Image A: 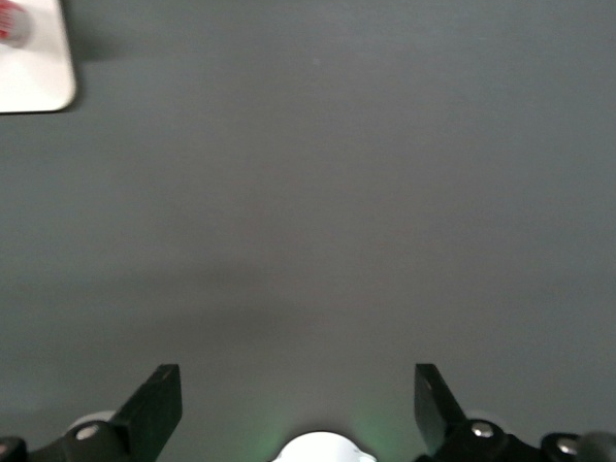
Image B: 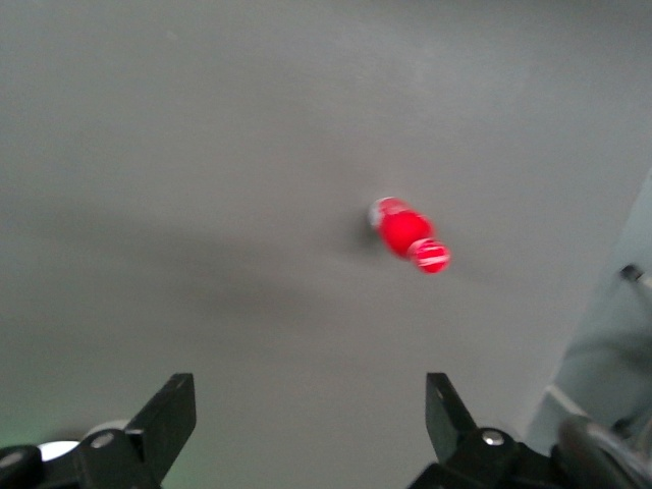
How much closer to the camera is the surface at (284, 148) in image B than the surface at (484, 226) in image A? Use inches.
3.1 in
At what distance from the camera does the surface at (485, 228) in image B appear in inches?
21.0 in
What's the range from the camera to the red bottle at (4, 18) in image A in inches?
18.8 in
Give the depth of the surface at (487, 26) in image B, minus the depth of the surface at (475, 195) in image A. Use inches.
-3.6 in
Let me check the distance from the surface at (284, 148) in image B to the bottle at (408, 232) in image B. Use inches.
7.7 in
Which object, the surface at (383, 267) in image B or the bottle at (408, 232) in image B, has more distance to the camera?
the surface at (383, 267) in image B
